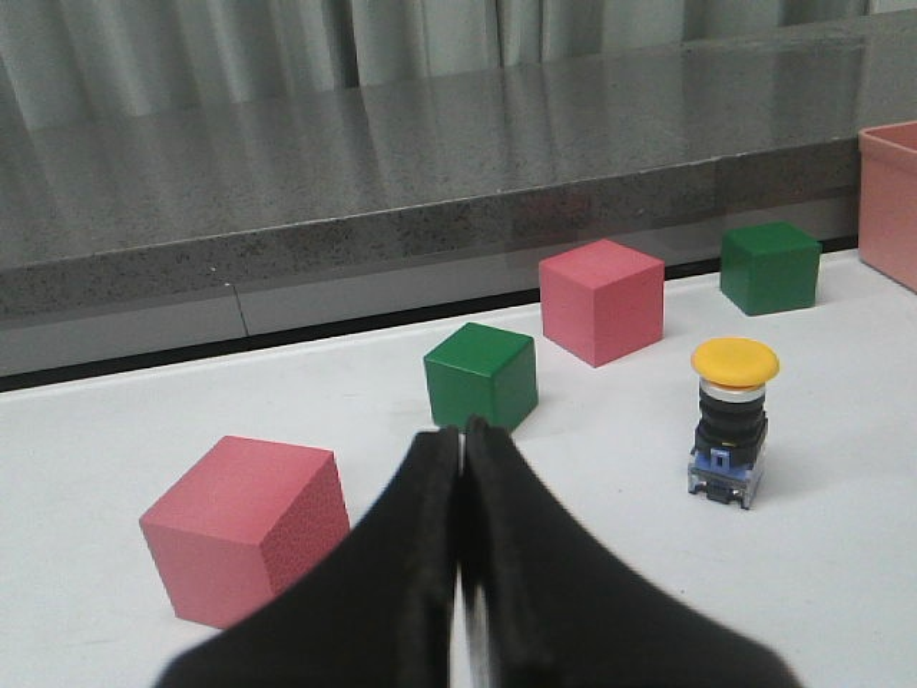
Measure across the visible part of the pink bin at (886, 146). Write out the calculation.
Physical span ≈ 11.0 cm
Edge pixels: (888, 125), (888, 275)
Span in pixels = 275 - 125 = 150 px
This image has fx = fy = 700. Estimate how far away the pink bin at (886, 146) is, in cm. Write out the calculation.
Depth = focal length * physical span / span in pixels = 700 * 11.0 / 150 = 51.3 cm
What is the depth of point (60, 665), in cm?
30.7
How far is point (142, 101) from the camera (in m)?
1.009
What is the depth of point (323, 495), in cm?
31.7
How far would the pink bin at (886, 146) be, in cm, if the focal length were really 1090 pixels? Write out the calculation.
Depth = focal length * physical span / span in pixels = 1090 * 11.0 / 150 = 79.9 cm
